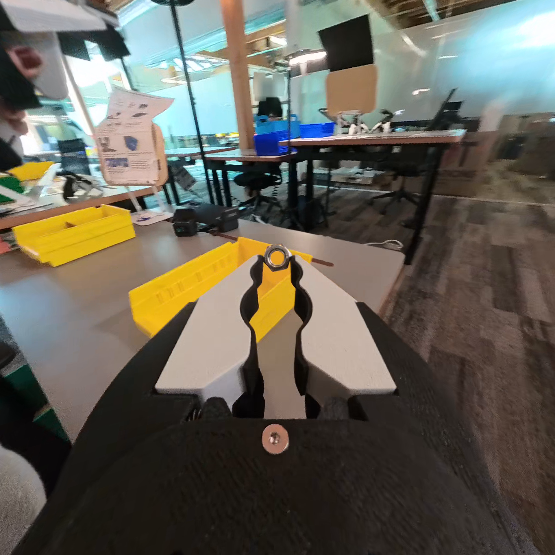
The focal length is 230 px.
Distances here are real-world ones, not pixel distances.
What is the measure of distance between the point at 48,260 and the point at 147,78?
20.494 feet

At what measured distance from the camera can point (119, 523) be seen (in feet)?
0.13

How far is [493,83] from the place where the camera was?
2.53 meters

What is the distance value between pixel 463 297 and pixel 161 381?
187.1 centimetres

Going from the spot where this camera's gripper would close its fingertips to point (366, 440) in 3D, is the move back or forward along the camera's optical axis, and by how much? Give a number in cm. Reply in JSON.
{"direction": "back", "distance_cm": 10.4}

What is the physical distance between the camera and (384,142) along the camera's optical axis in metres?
1.46

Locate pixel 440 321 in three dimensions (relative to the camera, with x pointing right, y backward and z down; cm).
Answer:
(92.8, -132.7, 25.1)

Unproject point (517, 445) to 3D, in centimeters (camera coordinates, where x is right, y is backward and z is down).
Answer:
(83.9, -81.5, 58.8)

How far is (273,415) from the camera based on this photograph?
318 millimetres

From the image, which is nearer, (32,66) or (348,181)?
(32,66)

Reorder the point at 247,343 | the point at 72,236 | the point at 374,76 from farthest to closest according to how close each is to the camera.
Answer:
the point at 374,76, the point at 72,236, the point at 247,343

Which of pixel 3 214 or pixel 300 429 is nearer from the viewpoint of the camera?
pixel 300 429

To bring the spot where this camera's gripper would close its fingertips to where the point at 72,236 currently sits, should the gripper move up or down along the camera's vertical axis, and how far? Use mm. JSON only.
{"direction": "up", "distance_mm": 116}

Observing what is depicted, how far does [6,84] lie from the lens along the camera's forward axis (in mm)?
182

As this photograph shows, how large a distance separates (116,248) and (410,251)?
2.02 metres

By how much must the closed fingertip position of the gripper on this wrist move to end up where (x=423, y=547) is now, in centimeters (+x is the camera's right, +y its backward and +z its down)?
(2.4, 11.6, 5.6)

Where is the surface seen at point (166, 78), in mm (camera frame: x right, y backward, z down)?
(-2278, -4772, -4073)

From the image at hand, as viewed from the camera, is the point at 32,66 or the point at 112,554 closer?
the point at 112,554

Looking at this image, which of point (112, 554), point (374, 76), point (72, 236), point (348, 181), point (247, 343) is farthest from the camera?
point (348, 181)

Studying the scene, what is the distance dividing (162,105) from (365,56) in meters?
1.15

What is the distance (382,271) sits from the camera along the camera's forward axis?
23.76 inches

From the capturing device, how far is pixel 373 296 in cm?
52.1

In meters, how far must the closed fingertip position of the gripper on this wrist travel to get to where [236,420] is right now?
0.11

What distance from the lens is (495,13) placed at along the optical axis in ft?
7.60

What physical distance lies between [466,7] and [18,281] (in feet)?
14.21

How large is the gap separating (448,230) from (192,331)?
290.4 centimetres

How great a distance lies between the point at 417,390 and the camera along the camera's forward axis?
63mm
